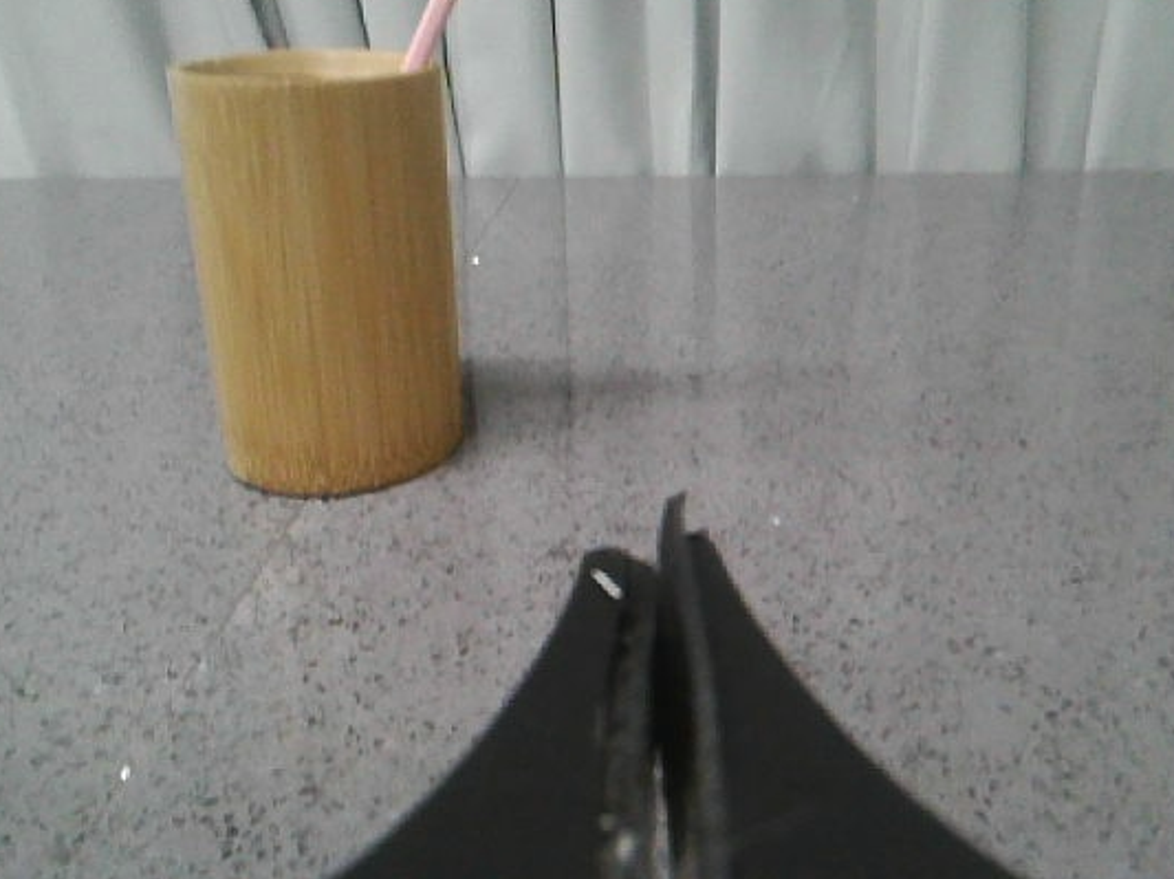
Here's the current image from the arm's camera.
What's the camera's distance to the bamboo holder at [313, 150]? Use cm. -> About 31.3 centimeters
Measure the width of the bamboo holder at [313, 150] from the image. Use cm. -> About 7.8 centimeters
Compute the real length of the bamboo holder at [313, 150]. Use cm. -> About 15.2 centimeters
